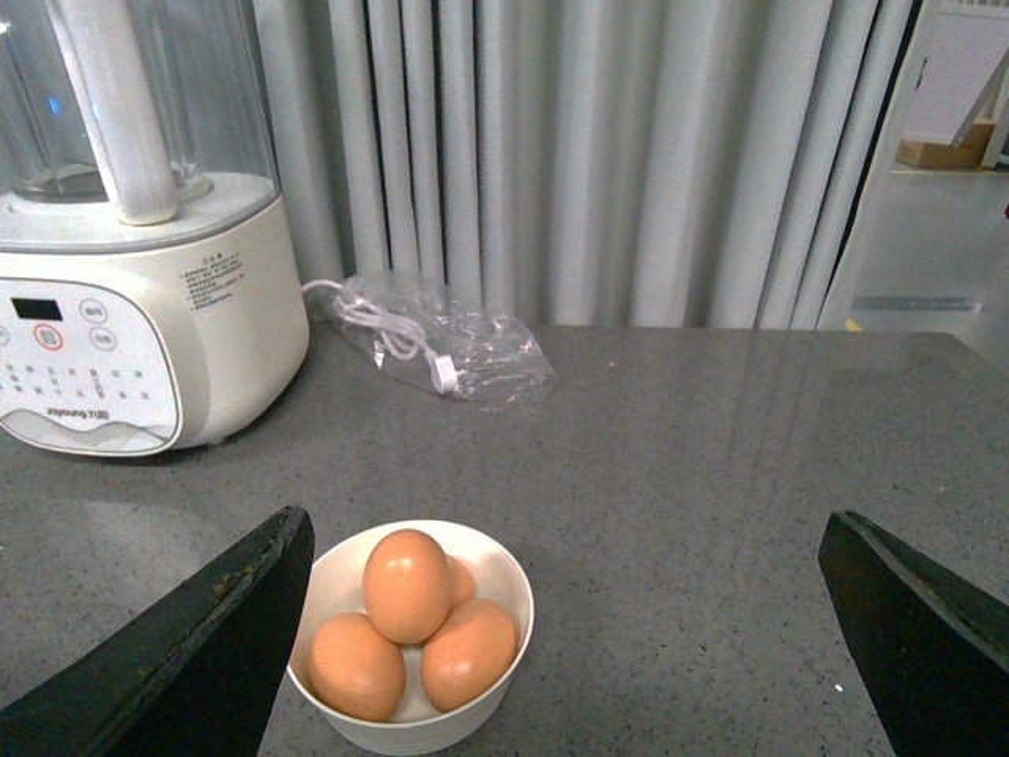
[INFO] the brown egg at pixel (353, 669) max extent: 5 cm.
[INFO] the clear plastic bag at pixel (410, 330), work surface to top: 5 cm.
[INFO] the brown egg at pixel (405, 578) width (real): 4 cm.
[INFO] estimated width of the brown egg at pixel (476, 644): 3 cm.
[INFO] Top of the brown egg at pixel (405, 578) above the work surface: 8 cm.
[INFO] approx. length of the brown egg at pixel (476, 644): 5 cm.
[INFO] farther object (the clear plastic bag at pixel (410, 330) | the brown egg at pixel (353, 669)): The clear plastic bag.
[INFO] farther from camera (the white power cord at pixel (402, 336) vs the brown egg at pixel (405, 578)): The white power cord.
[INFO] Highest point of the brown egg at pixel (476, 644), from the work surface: 4 cm.
